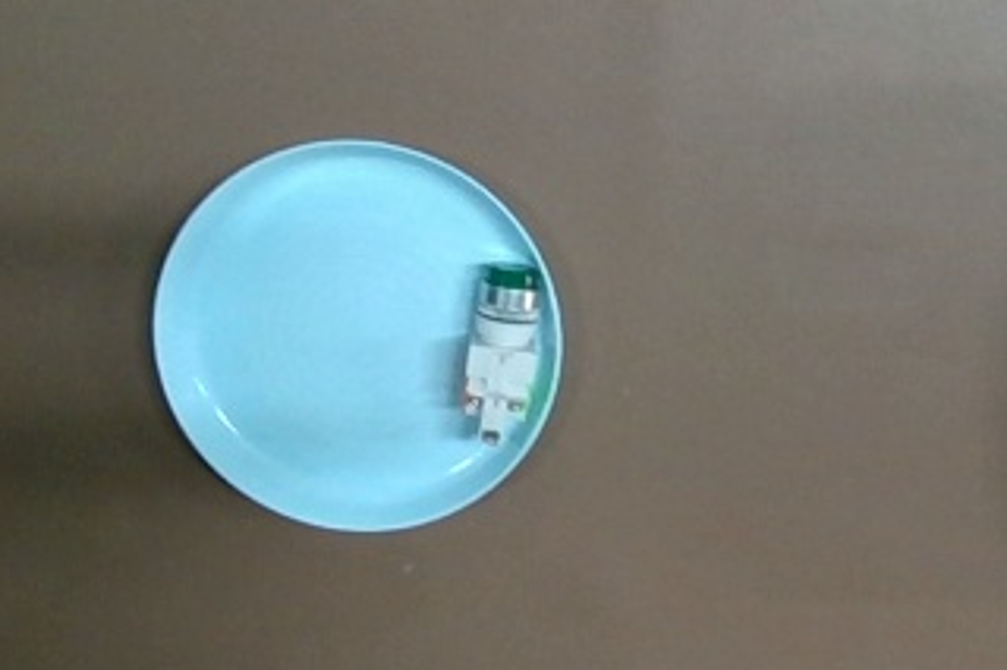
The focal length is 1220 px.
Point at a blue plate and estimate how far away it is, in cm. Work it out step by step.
Position in the image: (319, 281)
Opposite edges: (155, 336), (561, 336)
Apparent size = 561 - 155 = 406 px
Actual size ≈ 18.6 cm
Depth = focal length × actual size / apparent size = 1220 × 18.6 / 406 = 55.9 cm
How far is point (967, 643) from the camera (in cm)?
63.2
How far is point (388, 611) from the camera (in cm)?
61.2
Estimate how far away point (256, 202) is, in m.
0.55
